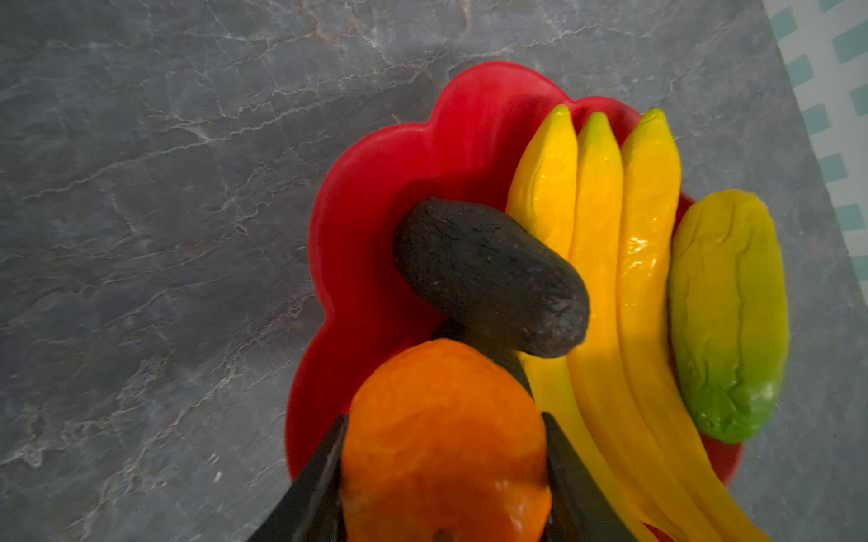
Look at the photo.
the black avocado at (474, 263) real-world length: 9.2 cm
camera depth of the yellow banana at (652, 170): 17.1 cm
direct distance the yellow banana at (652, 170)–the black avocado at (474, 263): 12.2 cm
